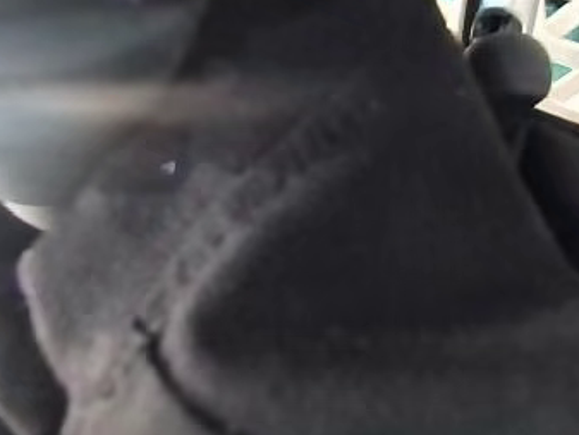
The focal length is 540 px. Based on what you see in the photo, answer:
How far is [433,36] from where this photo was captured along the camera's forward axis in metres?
0.067

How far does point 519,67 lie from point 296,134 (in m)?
0.058

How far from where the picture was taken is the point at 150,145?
0.056 meters

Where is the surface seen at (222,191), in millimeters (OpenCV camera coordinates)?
(-7, -3, 55)

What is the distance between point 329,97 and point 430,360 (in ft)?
0.097

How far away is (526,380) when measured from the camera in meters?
0.045

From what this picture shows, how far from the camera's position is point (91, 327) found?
0.207 feet

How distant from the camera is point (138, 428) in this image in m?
0.054

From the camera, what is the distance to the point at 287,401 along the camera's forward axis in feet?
0.147

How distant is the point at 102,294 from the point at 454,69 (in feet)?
0.161

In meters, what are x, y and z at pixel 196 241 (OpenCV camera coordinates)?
(-0.009, 0.002, 0.056)

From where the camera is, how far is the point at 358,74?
0.061 m

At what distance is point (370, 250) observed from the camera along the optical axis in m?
0.052

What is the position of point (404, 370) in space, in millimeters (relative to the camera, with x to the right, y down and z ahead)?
(10, 13, 46)

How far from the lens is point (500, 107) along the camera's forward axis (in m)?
0.086

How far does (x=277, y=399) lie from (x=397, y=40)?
0.044m

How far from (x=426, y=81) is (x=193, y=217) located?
0.102ft
